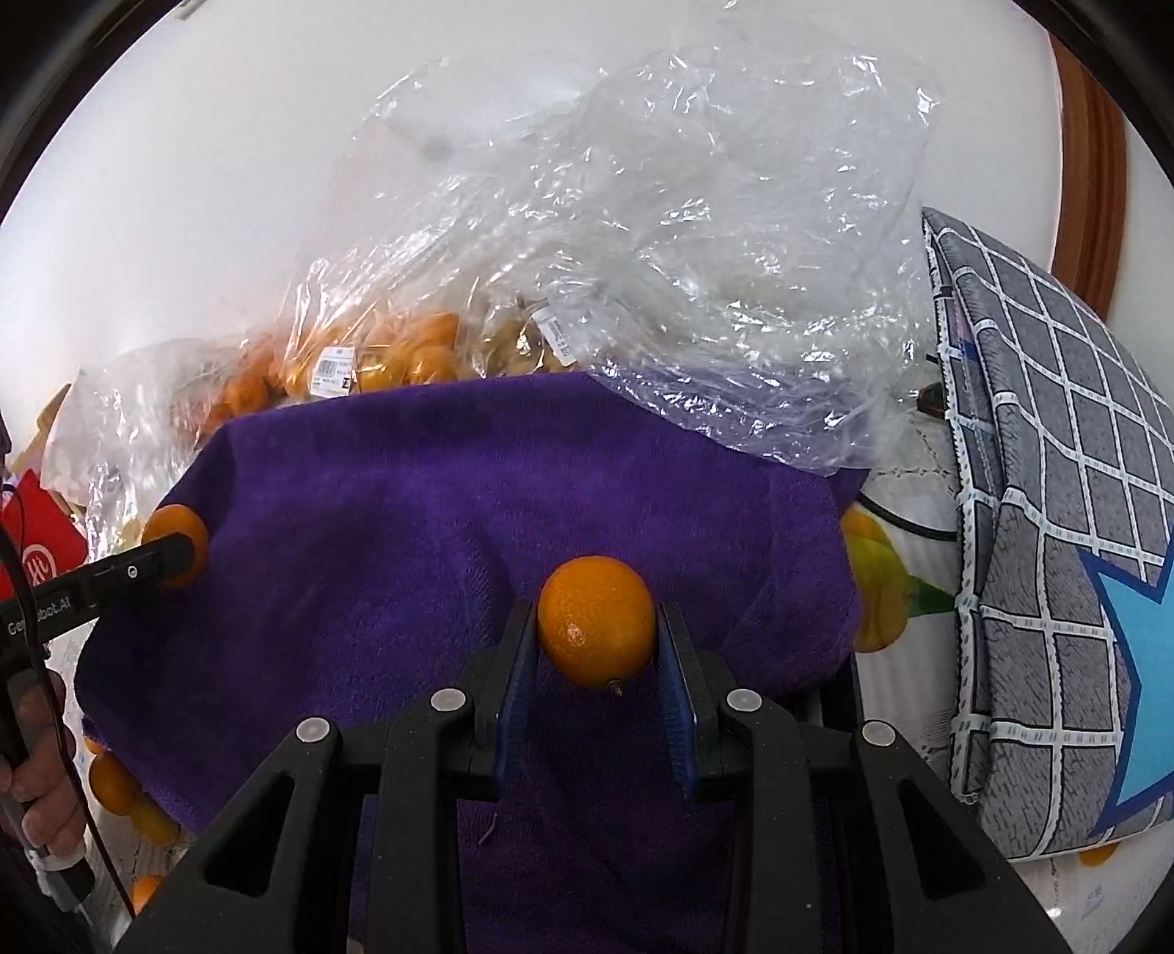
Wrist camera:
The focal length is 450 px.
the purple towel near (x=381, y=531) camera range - 18.4 centimetres.
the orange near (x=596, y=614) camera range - 10.3 centimetres.
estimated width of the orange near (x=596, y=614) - 2.9 centimetres.
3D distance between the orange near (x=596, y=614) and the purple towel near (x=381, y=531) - 12.6 centimetres.
